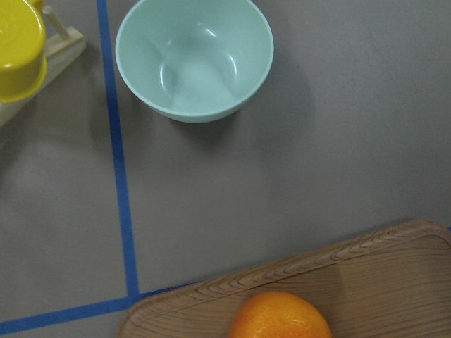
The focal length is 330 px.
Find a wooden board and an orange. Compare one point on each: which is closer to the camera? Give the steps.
Wooden board: at (381, 283), depth ≈ 27.3 cm
Orange: at (273, 313), depth ≈ 22.6 cm
Compare the depths: 22.6 < 27.3
Closer to the camera: orange
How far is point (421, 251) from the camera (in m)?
0.281
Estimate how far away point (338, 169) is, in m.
0.311
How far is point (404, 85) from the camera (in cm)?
33.7
